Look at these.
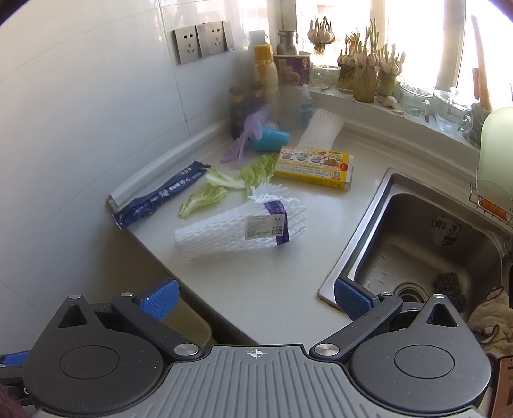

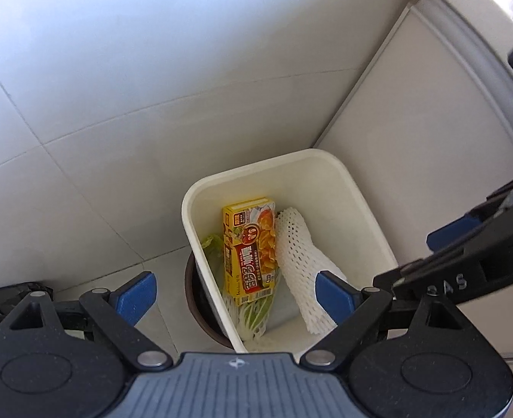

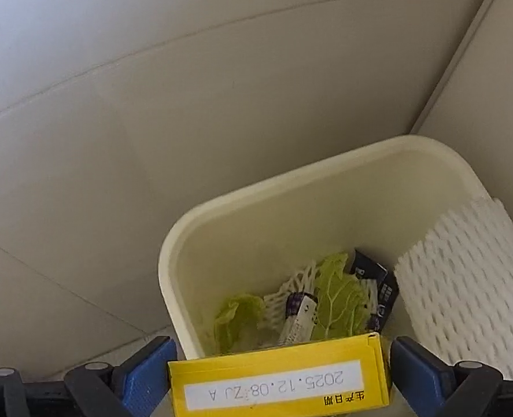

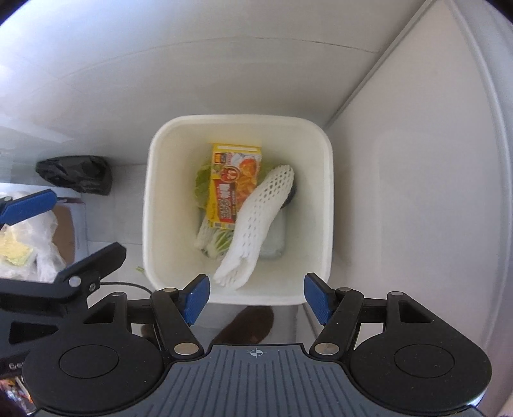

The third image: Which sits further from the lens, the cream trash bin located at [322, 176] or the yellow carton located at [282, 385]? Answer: The cream trash bin
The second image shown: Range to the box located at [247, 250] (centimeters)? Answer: 36.2 centimeters
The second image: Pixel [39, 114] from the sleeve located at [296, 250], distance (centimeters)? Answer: 31.1 centimeters
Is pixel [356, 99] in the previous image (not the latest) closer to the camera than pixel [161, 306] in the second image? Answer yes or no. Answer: Yes
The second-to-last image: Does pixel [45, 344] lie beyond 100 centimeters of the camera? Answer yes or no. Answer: No
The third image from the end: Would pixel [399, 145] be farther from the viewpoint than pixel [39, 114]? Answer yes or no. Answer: Yes
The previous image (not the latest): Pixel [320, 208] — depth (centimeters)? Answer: 27.6 centimeters
